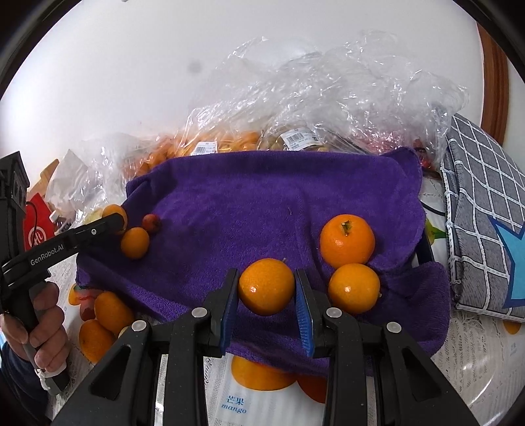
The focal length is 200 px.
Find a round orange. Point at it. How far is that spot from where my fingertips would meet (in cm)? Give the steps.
Where the fingertips would meet: pixel (268, 278), depth ≈ 12.9 cm
Round orange: pixel (267, 286), depth ≈ 10.0 cm
Ahead = object depth - fingertip depth = 10.0 - 12.9 = -2.9 cm
Right of the fingertips ≈ -0.1 cm
Down from the fingertips ≈ -0.4 cm
Distance = √(ahead² + right² + down²) = √((-2.9)² + (-0.1)² + (-0.4)²) = 2.9 cm
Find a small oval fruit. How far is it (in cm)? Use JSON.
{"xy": [135, 242], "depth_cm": 17.6}
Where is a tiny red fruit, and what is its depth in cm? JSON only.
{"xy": [151, 222], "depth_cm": 20.5}
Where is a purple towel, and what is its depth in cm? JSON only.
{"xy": [262, 210], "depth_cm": 21.3}
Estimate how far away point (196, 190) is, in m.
0.269
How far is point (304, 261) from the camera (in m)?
0.156
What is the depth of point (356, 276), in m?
0.111
